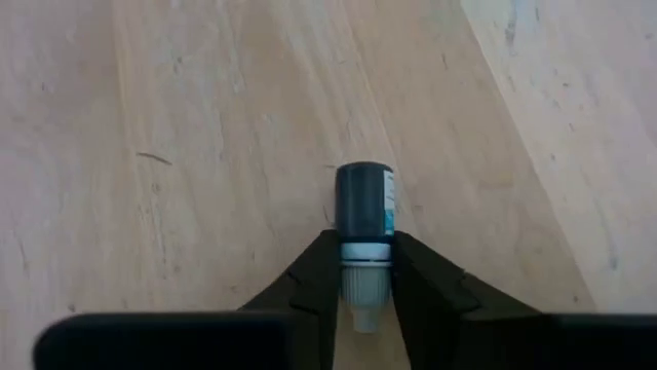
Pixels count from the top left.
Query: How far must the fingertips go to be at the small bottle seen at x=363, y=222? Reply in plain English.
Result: The distance from the fingertips to the small bottle seen at x=363, y=222 is 1.7cm.
